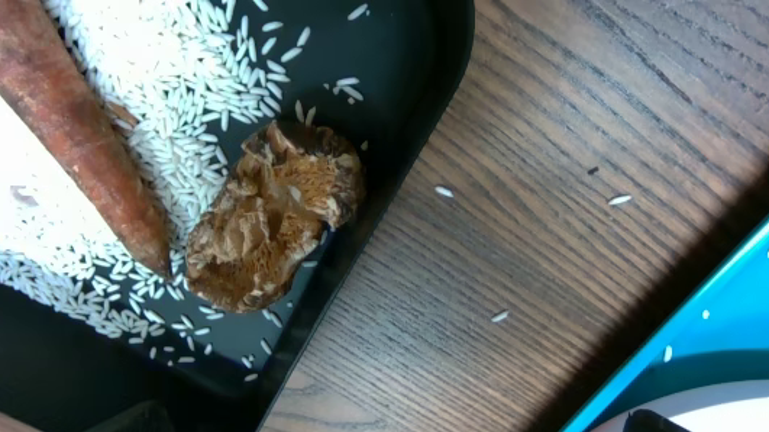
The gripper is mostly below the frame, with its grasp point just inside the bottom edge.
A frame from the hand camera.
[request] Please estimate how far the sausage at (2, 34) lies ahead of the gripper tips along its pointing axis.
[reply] Roughly 6.8 cm.
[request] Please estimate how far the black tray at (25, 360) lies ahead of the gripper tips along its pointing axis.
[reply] Roughly 6.6 cm.
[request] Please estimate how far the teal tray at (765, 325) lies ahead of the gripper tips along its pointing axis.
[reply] Roughly 6.2 cm.
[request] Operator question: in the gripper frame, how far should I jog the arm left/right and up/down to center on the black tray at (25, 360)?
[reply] The in-plane displacement from the gripper axis to the black tray at (25, 360) amounts to 13.5 cm left and 3.5 cm down.
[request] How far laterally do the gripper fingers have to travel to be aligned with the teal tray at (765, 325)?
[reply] It comes to 12.5 cm right.
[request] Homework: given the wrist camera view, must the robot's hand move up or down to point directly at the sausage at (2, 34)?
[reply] Shift up, then it points at the sausage at (2, 34).
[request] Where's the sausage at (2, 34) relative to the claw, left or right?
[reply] Going by the photo, left.
